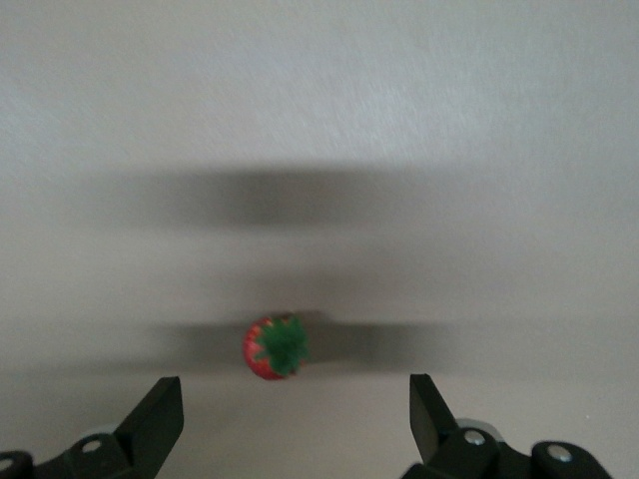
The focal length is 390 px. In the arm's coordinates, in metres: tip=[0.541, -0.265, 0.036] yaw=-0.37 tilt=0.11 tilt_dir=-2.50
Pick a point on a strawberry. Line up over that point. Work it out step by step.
Strawberry: pixel (274, 346)
Spot straight below the gripper: (303, 345)
Gap right in the picture ~ -0.014 m
Gap up in the picture ~ 0.003 m
Picture right, in the arm's axes = (cos(yaw), sin(yaw)) = (cos(-0.37), sin(-0.37)) = (0.932, -0.362)
Picture up, in the arm's axes = (-sin(yaw), cos(yaw)) = (0.362, 0.932)
Move = gap right * picture right + gap up * picture up = -0.014 * (0.932, -0.362) + 0.003 * (0.362, 0.932) = (-0.012, 0.008) m
Target = tip + move = (0.541, -0.265) + (-0.012, 0.008) = (0.529, -0.257) m
Length of the move = sqrt((-0.012)**2 + 0.008**2) = 0.014 m
Lined up to begin with (within 0.02 m)? 0.014 < 0.02, so yes
